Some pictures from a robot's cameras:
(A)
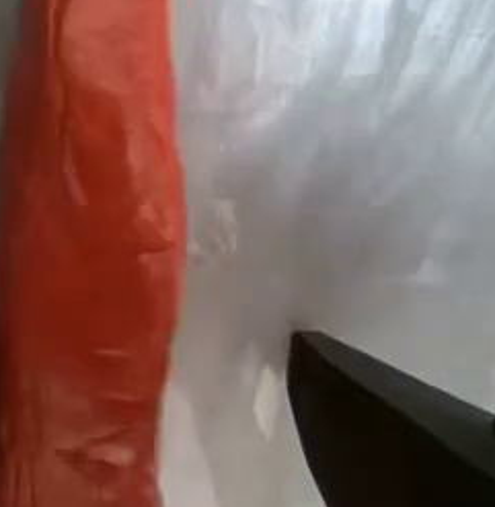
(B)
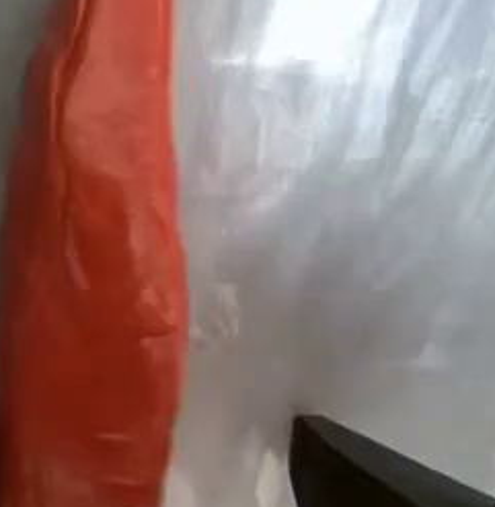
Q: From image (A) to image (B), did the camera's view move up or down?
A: up
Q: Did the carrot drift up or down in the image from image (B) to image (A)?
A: up
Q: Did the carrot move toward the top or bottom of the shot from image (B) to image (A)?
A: top
